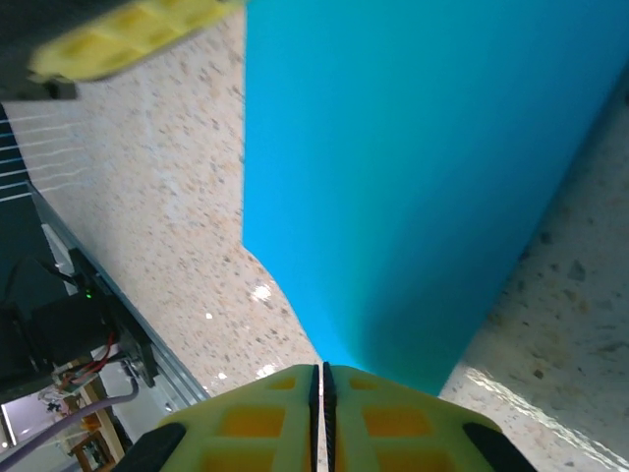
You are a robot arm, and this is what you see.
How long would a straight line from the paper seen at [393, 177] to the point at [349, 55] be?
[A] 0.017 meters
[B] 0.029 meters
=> [B]
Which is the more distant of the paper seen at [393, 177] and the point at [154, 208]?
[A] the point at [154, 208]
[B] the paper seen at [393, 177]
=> [A]
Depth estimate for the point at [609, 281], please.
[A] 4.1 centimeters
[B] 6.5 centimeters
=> [B]
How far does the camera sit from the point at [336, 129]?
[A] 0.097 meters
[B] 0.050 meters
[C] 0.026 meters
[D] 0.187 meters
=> [A]
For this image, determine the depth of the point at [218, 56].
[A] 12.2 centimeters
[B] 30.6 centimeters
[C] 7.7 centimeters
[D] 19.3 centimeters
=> [A]
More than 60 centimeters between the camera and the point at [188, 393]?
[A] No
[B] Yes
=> [A]
